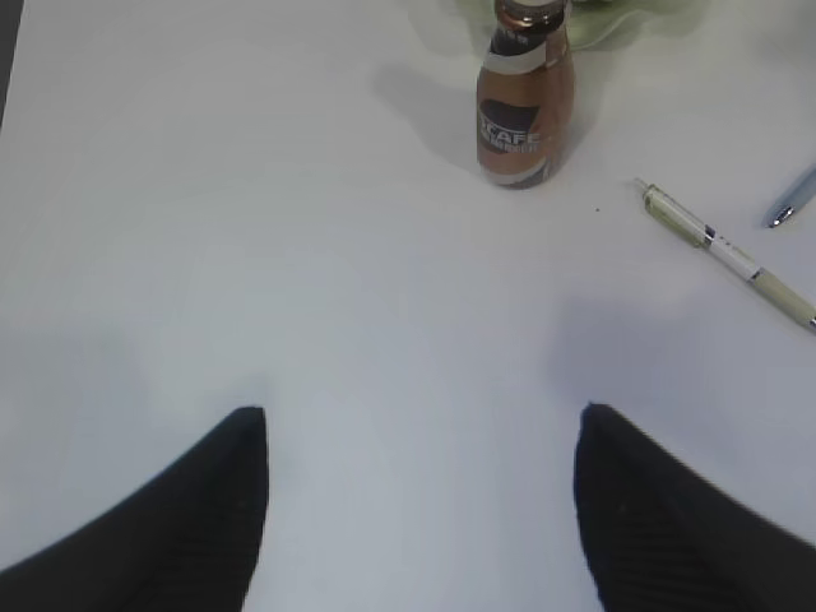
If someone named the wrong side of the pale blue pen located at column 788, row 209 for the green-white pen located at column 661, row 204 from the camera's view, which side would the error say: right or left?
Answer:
right
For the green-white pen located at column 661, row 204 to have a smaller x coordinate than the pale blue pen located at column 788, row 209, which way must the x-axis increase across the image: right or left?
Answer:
right
